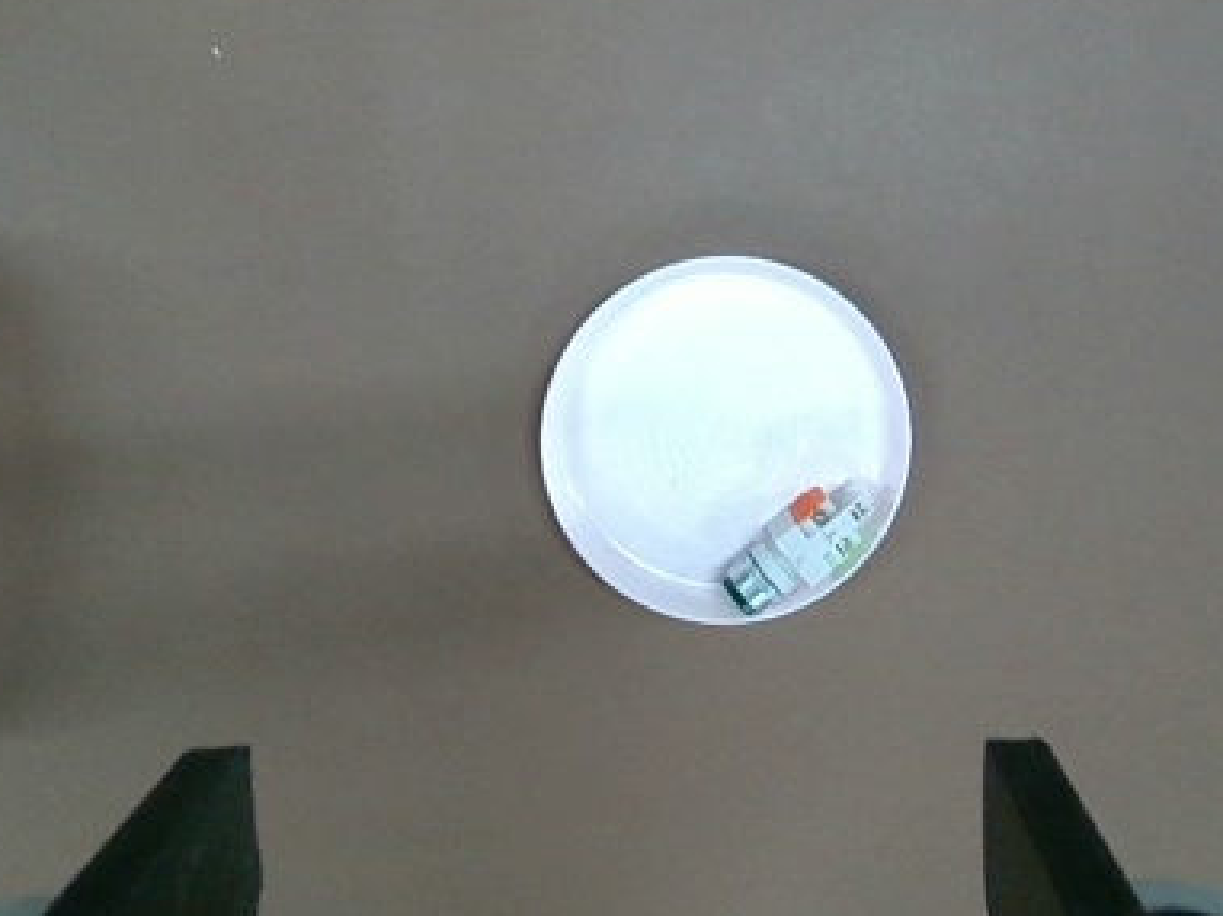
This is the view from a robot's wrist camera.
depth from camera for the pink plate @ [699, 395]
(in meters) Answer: Roughly 0.628 m from the viewpoint.
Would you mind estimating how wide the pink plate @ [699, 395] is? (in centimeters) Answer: Around 18.5 cm across.
